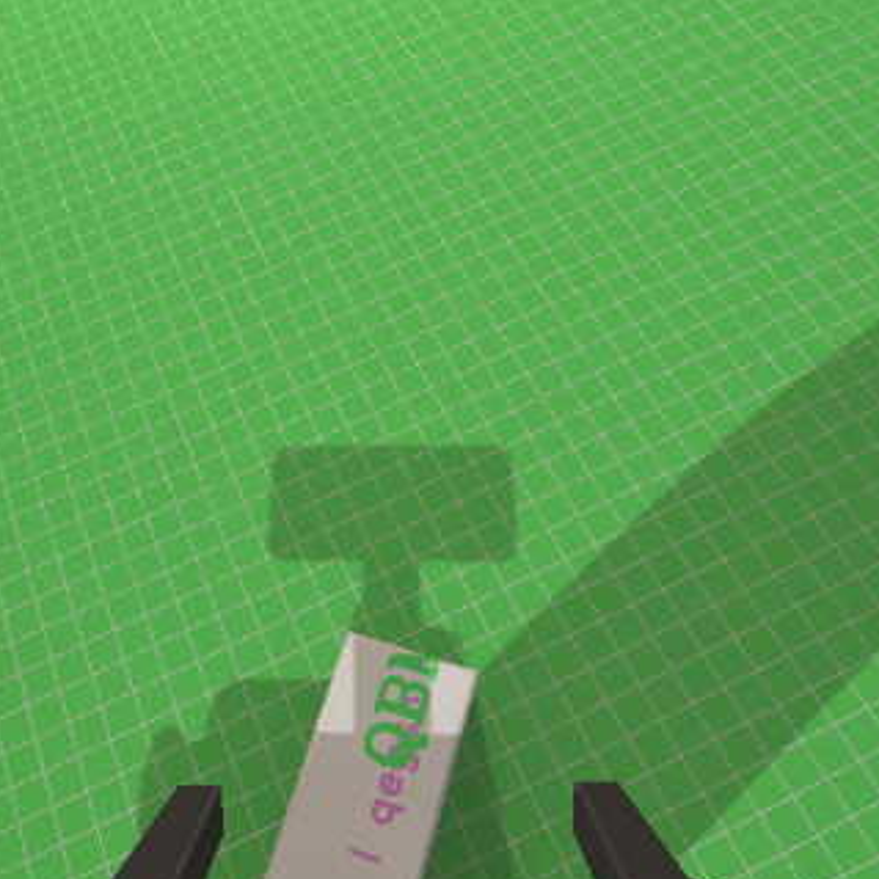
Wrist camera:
Prompt: The box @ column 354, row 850: lateral and vertical shift needed to align the TCP, in centimeters? Leave out the unit. Count right and up as positive.
Response: [-0.8, -0.4]

